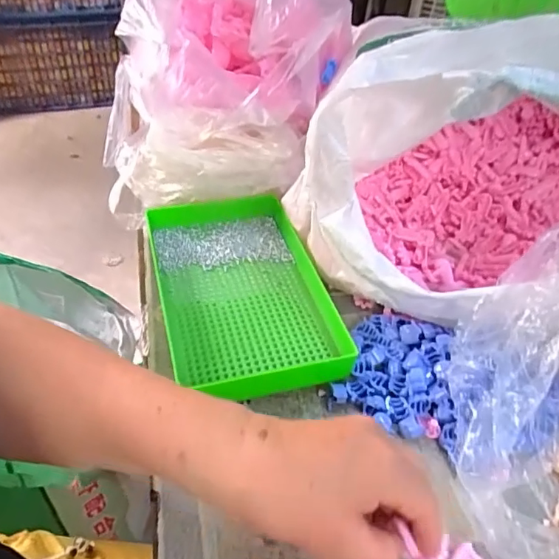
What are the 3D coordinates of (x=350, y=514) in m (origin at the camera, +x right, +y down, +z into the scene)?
(0.037, 0.122, 0.265)

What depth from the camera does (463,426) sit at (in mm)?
357

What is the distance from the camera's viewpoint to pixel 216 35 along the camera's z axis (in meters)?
0.673

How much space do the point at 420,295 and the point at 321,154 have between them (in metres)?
0.146

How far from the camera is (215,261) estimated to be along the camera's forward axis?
0.521 metres

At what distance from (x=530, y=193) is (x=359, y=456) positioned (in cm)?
42.7

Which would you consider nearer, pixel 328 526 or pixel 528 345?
pixel 328 526

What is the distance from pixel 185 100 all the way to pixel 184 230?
0.180m

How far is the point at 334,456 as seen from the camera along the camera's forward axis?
0.258 metres

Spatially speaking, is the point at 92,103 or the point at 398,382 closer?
the point at 398,382

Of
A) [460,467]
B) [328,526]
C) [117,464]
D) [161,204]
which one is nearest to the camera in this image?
[328,526]

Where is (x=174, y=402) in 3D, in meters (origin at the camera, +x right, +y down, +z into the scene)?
(-0.060, 0.071, 0.290)

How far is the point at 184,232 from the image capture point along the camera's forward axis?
551mm

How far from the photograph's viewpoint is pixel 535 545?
324mm

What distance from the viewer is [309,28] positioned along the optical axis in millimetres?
555

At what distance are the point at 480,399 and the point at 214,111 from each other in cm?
43.3

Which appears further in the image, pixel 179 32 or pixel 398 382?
pixel 179 32

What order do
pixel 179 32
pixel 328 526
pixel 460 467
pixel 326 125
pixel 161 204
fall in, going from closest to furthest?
pixel 328 526
pixel 460 467
pixel 326 125
pixel 161 204
pixel 179 32

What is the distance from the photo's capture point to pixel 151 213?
1.733 ft

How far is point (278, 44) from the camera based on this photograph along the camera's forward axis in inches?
23.65

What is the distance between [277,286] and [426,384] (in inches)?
6.72

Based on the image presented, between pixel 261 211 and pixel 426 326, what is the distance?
0.739ft

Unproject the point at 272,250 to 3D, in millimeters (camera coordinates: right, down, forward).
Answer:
(-7, -31, 538)
